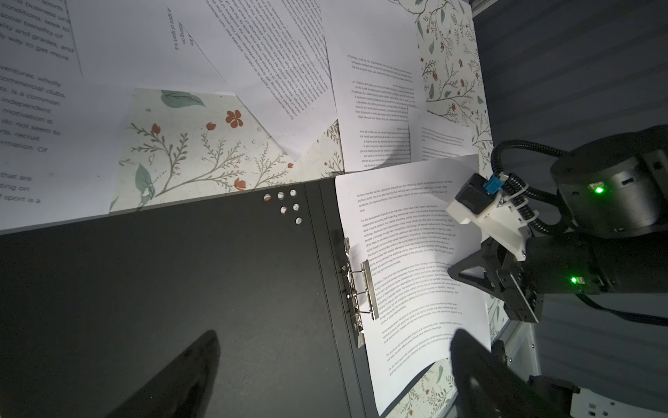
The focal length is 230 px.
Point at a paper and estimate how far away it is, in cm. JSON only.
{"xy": [402, 231], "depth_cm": 36.0}
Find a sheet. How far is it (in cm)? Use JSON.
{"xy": [370, 31], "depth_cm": 34.8}
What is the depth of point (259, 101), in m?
0.25
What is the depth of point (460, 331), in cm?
9.2
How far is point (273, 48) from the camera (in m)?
0.26
